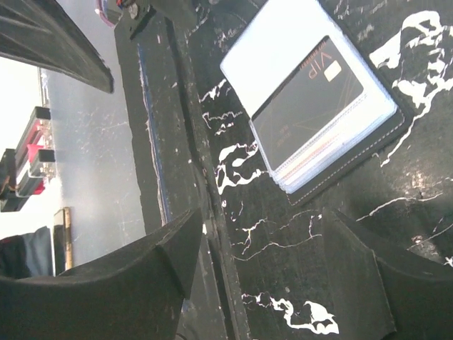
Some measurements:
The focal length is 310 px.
gripper lateral delta to the thin credit card = 0.040m to the right.
the thin credit card offset from the gripper tips along pointing direction = 0.091m.
